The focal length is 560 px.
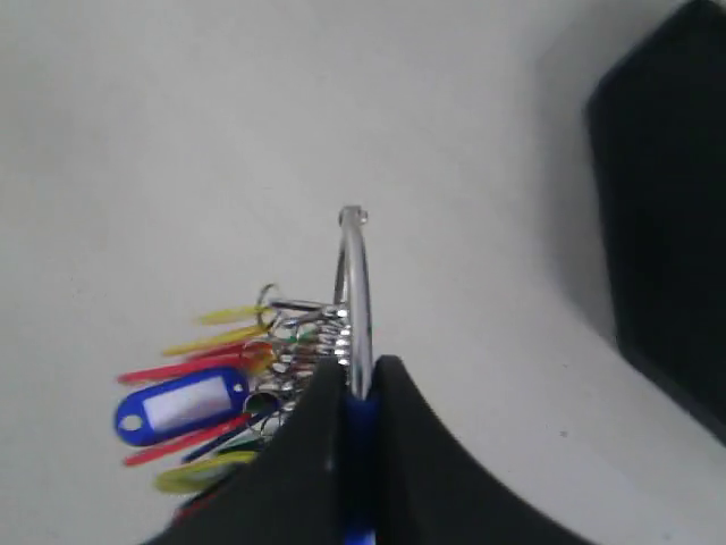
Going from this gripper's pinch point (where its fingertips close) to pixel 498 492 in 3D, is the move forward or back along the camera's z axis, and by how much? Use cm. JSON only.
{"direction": "back", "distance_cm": 4.9}

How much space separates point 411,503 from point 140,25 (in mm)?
483

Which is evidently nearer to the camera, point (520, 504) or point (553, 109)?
point (520, 504)

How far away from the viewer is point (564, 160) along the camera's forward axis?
15.26 inches

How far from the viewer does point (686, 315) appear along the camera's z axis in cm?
33.3

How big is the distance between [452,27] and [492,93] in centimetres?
6.5

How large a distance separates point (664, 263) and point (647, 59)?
0.143 meters

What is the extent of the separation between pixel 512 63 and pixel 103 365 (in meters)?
0.355

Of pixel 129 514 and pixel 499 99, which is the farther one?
pixel 499 99

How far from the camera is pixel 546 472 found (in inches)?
12.93

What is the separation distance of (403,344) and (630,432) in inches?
5.57

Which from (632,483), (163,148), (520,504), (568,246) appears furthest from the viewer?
(163,148)

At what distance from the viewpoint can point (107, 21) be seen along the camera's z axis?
18.27 inches

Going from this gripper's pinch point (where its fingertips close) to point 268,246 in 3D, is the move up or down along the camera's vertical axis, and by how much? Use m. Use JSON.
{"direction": "up", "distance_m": 0.033}

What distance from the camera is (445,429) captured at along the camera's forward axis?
0.290ft

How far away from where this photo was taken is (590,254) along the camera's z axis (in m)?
0.366

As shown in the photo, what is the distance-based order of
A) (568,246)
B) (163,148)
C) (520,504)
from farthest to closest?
(163,148), (568,246), (520,504)

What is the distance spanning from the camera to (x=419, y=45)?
428mm

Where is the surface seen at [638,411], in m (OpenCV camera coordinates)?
(0.164, 0.097, 0.335)

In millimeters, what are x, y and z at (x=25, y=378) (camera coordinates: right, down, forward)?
(-221, 86, 371)

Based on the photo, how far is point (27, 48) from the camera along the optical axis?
1.517ft

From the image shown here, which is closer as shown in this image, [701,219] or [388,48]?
[701,219]

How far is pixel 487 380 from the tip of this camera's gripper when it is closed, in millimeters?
245

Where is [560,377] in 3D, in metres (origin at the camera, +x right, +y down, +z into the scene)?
(0.122, 0.079, 0.344)

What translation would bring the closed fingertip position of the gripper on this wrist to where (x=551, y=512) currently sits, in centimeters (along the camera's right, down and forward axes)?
(10.9, 11.9, 20.2)

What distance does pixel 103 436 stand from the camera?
0.355 m

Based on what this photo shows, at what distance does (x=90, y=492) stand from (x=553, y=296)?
1.023 feet
